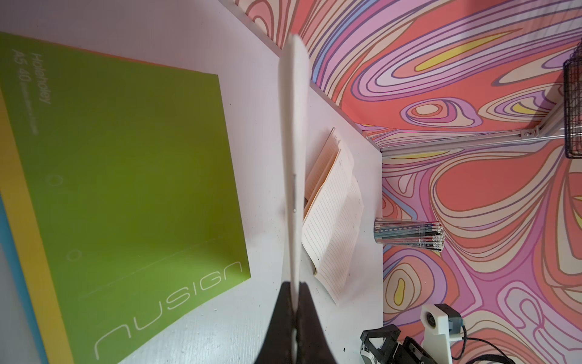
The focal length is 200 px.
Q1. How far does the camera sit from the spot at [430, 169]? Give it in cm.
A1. About 77.3 centimetres.

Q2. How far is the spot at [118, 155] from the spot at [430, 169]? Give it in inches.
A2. They're about 35.6 inches apart.

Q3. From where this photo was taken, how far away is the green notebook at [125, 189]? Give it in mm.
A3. Estimated at 153 millimetres.

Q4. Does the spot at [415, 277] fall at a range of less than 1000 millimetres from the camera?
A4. Yes.

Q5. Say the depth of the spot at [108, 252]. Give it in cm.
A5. Looks like 14.5 centimetres.

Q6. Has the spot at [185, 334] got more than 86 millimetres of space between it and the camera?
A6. Yes.

